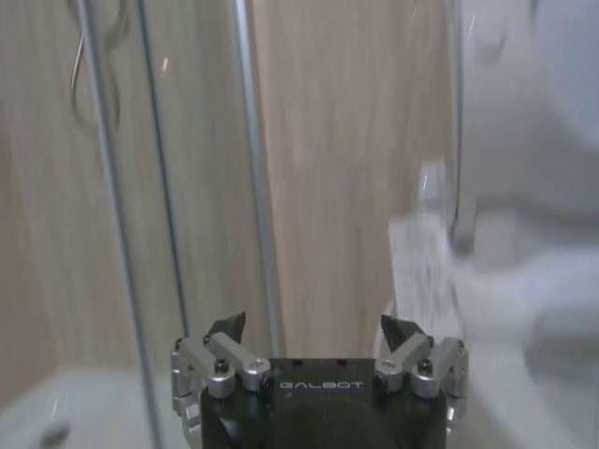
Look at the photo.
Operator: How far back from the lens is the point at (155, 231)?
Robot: About 444 millimeters.
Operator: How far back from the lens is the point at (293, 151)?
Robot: About 831 millimeters.
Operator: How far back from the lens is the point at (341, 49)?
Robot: About 780 millimeters.
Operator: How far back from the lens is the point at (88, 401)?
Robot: About 932 millimeters.
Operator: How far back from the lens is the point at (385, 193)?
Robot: About 785 millimeters.
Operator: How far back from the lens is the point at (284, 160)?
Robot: About 837 millimeters.
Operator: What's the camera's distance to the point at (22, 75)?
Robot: Roughly 982 millimeters from the viewpoint.
